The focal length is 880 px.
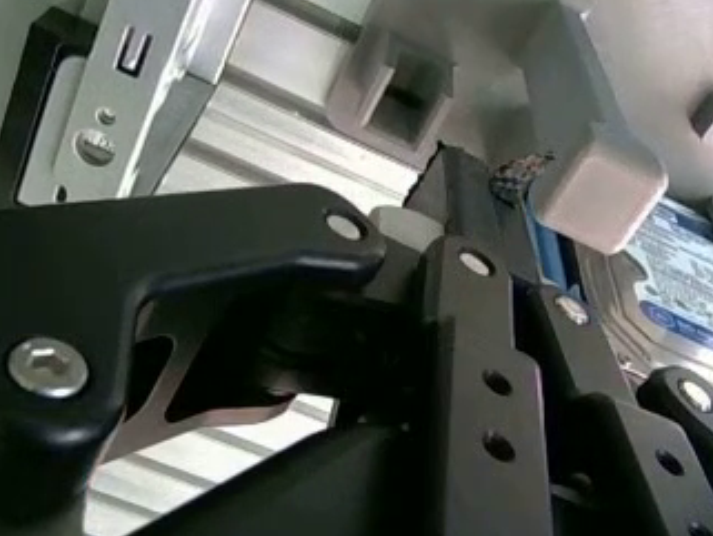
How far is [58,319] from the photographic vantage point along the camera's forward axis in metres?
0.080

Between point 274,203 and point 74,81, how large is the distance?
110 millimetres

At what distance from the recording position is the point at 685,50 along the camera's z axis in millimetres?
350

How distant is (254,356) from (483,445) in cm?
3.6

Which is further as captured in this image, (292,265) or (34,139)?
(34,139)

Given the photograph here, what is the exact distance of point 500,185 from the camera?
154mm

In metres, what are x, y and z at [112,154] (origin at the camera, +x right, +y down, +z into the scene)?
(-0.058, -0.027, 0.210)

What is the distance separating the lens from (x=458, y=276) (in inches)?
4.46

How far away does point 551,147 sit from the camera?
0.259m

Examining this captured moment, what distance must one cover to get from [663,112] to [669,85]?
0.039 feet

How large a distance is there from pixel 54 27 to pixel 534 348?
13.8cm

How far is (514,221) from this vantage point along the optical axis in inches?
5.76

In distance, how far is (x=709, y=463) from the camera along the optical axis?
0.108 m

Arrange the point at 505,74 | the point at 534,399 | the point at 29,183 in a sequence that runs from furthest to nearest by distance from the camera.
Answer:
the point at 505,74
the point at 29,183
the point at 534,399

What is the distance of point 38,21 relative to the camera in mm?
198

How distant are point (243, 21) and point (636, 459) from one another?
0.305 metres

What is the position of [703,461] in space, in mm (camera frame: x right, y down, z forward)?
(44, 24, 108)

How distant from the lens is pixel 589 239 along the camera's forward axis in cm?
24.3

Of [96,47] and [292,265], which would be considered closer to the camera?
[292,265]

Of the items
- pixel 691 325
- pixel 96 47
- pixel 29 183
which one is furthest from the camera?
pixel 691 325

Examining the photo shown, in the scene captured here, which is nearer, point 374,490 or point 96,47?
point 374,490

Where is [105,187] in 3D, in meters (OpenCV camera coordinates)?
(-0.060, -0.019, 0.214)
